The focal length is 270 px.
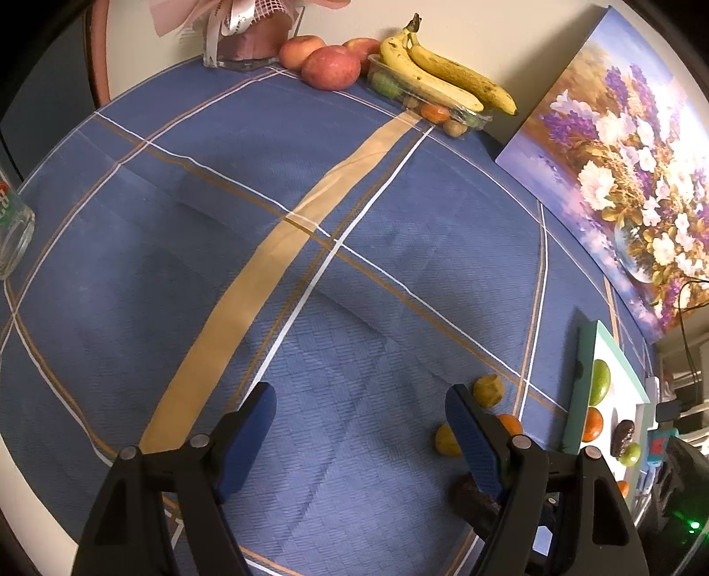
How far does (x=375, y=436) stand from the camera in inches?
6.06

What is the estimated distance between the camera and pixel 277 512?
0.121m

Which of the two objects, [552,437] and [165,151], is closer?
[165,151]

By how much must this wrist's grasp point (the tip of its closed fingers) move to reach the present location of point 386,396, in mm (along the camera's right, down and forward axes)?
(18, 19, 34)

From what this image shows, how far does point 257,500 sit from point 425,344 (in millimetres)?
150

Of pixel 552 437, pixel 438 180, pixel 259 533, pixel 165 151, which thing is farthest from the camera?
pixel 438 180

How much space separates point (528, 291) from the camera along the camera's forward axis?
0.789 feet

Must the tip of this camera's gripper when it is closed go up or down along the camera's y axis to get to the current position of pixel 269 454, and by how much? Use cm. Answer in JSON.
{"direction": "down", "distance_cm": 4.7}

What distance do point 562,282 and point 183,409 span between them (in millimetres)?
397

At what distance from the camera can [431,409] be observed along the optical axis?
0.559 ft

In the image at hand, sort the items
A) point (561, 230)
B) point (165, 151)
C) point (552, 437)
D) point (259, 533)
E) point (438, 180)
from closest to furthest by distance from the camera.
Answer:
1. point (259, 533)
2. point (165, 151)
3. point (552, 437)
4. point (438, 180)
5. point (561, 230)

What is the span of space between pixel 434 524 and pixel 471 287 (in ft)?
0.625

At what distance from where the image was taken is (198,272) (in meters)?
0.154

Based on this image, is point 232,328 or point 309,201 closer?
point 232,328

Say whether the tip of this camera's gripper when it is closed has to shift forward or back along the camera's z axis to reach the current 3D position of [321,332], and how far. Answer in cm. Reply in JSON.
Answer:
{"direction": "forward", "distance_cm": 3.6}

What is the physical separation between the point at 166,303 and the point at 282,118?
0.220m

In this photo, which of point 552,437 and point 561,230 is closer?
point 552,437

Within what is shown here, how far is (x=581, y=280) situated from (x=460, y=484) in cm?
33.1

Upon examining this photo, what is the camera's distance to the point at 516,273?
0.243m

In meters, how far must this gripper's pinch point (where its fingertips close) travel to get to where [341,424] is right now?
0.040

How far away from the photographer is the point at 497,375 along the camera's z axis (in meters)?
0.196

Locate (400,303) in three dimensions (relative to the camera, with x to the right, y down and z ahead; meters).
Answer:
(0.030, -0.006, 0.190)

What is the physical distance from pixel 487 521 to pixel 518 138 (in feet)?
1.413

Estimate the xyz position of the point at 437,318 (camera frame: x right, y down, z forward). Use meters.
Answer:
(0.058, 0.005, 0.195)

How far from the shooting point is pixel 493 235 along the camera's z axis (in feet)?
0.822

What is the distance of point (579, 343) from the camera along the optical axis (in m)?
0.244

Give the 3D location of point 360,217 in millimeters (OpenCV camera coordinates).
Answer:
(1, -73, 205)
